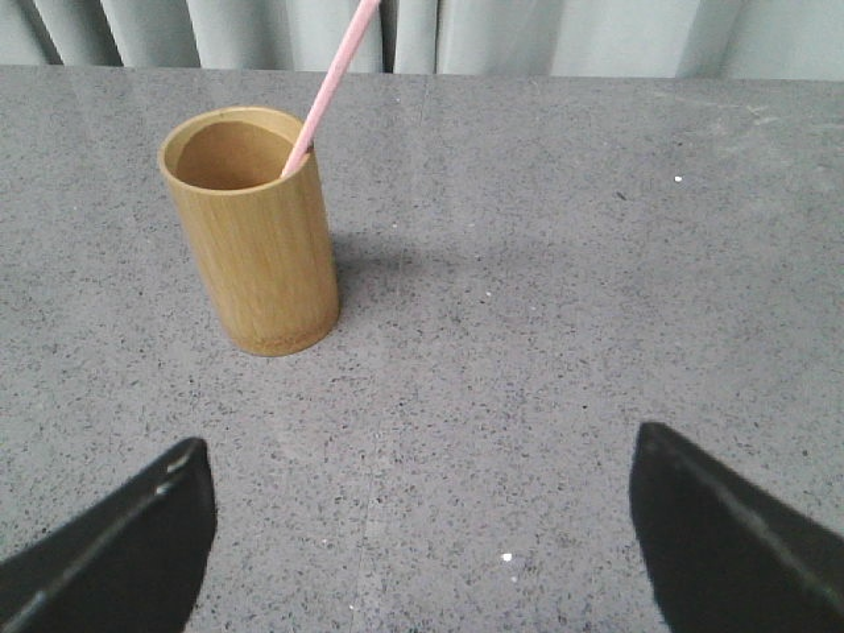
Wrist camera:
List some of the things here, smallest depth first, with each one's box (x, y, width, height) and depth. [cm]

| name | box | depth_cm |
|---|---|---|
| pink stick | [281, 0, 99, 177] | 29.1 |
| bamboo cup | [158, 107, 181, 249] | 33.3 |

